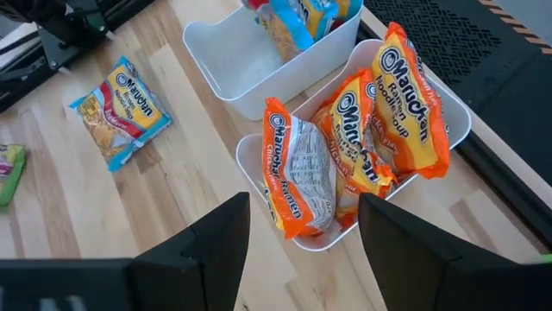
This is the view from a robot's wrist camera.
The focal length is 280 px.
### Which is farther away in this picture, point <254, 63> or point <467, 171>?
point <254, 63>

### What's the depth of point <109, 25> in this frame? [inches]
19.6

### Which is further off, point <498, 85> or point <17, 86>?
point <498, 85>

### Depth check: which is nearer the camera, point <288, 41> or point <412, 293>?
point <412, 293>

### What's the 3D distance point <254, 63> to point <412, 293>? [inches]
15.4

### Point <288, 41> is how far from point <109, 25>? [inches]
14.7

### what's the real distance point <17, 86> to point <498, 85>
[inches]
37.0

